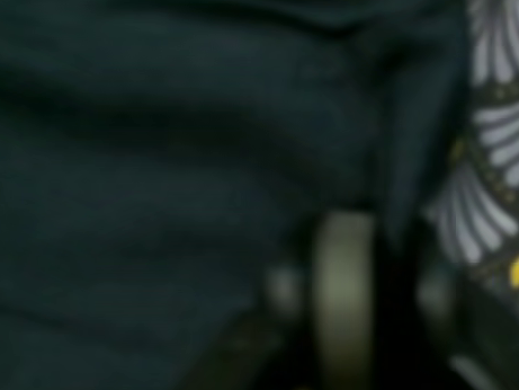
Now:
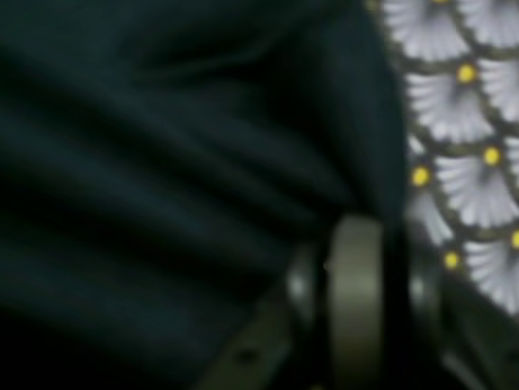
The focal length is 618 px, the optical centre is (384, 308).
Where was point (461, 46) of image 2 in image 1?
[501, 226]
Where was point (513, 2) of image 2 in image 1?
out of view
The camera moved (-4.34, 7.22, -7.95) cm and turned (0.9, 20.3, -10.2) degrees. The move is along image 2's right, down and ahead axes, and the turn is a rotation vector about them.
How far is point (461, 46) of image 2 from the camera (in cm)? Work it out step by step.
Match in image 1: (501, 226)
Lens distortion: small
Corrected for the turn = (501, 226) rotated by (-0.9, -20.3, 10.2) degrees = (293, 239)
Shift in y = 239 - 46 = 193 px
Pixels from centre = 239 - 308 = -69 px
Depth = (focal length * move down - pixels from centre * move ahead) / shift = (618 * 7.22 - (-69) * (-7.95)) / 193 = (4461.96 - 548.55) / 193 = 3913.41 / 193 = 20.3 cm
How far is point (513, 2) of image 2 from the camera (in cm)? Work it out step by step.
Match in image 1: out of view, so can't triangulate
Estimated depth ~ 21.1 cm
